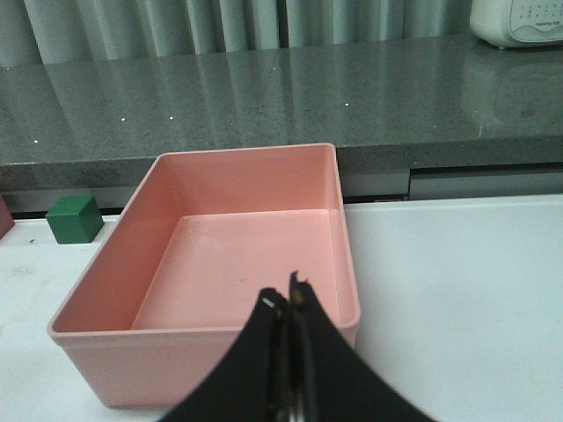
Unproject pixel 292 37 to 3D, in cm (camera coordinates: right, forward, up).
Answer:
(3.5, 110.8, 41.6)

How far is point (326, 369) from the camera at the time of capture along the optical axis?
0.245 ft

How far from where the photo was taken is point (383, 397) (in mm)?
66

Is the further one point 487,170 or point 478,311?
point 487,170

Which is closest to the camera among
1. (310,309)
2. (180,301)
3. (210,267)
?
(310,309)

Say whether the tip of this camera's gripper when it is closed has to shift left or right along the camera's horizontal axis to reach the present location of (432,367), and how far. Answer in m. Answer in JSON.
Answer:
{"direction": "right", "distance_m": 0.134}

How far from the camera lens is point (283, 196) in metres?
0.61

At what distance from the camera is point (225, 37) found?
1130 mm

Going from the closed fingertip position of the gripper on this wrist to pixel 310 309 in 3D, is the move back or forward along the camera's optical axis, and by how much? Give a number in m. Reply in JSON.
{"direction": "back", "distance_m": 0.019}

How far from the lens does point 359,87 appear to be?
0.80 metres

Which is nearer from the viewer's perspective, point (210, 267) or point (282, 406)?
point (282, 406)

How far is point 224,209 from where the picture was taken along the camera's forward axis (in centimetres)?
62.1

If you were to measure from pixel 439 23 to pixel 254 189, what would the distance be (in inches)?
29.71

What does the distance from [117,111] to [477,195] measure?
2.023 feet

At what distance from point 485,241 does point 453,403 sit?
0.23 m

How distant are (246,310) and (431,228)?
0.27m

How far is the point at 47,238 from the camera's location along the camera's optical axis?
620 mm

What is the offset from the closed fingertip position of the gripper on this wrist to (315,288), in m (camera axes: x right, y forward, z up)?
(0.038, 0.366, -0.066)

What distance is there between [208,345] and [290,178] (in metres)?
0.31

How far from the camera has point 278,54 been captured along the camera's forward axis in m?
1.05

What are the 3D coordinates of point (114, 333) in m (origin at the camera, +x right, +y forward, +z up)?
(-0.121, 0.321, -0.098)

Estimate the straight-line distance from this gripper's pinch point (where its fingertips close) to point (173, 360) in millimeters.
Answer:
253

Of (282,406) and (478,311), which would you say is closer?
(282,406)

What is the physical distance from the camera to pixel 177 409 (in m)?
0.07

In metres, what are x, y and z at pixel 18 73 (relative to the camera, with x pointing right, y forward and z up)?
(-0.648, 1.090, 0.318)

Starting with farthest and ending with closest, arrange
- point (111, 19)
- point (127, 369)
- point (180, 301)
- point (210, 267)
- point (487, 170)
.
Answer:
point (111, 19) → point (487, 170) → point (210, 267) → point (180, 301) → point (127, 369)

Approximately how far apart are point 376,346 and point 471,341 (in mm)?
89
